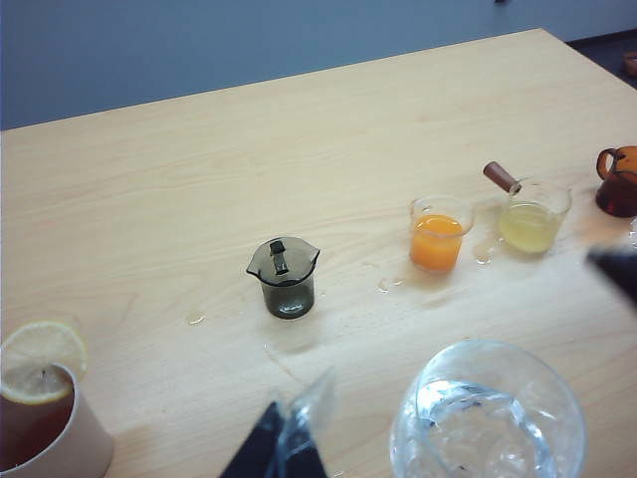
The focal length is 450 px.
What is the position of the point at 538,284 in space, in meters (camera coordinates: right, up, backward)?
(0.218, -0.045, -0.466)

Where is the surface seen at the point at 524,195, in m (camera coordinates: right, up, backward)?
(0.230, 0.052, -0.530)

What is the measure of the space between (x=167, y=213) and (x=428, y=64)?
1.686ft

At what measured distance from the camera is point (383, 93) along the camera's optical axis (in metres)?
0.726

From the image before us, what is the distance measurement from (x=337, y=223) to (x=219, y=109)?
31.2cm

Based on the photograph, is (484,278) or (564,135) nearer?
(484,278)

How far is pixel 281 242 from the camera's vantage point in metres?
0.436

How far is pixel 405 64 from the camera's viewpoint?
78.6cm

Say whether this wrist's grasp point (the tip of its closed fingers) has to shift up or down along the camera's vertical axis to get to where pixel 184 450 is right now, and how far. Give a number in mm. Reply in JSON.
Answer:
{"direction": "down", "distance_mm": 131}

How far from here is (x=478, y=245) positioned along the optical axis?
50.4 cm

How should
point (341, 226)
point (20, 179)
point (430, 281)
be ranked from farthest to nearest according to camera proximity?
1. point (20, 179)
2. point (341, 226)
3. point (430, 281)

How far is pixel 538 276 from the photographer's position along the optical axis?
0.473 meters

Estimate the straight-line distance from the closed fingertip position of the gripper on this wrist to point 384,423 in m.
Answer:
0.307

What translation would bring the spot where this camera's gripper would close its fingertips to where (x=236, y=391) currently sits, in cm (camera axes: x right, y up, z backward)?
(-7.0, -9.5, -30.1)

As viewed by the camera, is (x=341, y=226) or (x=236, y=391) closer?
(x=236, y=391)

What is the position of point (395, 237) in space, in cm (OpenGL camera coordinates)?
(7.8, 0.3, -51.5)

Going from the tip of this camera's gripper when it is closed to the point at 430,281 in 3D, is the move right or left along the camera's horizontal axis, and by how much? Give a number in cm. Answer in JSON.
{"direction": "right", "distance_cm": 11.7}

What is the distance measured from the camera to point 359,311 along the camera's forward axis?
44.9cm

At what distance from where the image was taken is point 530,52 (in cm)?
80.1

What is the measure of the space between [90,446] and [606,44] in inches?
90.36

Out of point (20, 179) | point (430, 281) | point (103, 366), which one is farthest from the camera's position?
point (20, 179)

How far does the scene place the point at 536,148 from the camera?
61.7cm

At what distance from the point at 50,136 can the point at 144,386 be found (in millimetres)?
458

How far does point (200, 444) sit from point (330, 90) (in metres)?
0.563

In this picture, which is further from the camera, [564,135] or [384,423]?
[564,135]

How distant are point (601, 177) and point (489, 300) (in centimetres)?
22.5

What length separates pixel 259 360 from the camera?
1.364ft
